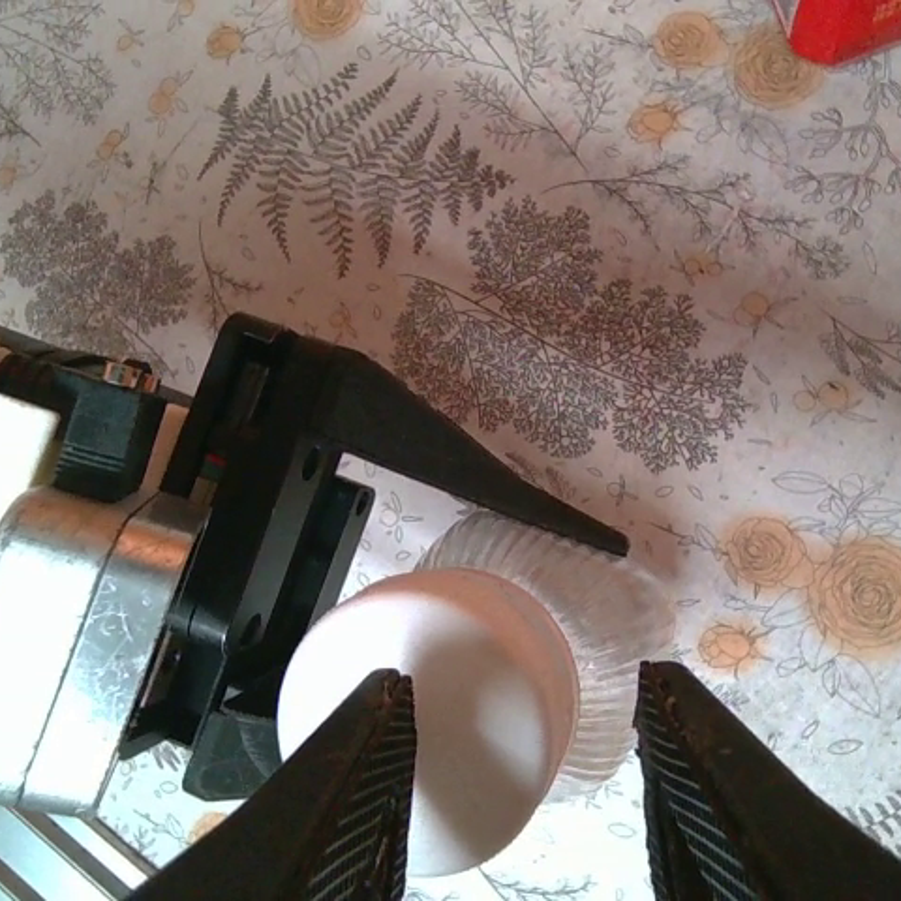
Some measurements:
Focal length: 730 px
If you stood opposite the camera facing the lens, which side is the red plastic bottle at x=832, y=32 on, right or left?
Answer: left
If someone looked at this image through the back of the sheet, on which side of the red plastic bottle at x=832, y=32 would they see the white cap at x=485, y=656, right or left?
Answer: right
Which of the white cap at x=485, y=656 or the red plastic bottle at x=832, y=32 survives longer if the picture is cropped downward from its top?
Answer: the white cap
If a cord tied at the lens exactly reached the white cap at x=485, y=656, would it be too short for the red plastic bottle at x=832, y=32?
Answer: yes
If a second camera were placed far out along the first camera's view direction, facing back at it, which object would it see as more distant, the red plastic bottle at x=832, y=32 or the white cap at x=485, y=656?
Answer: the white cap
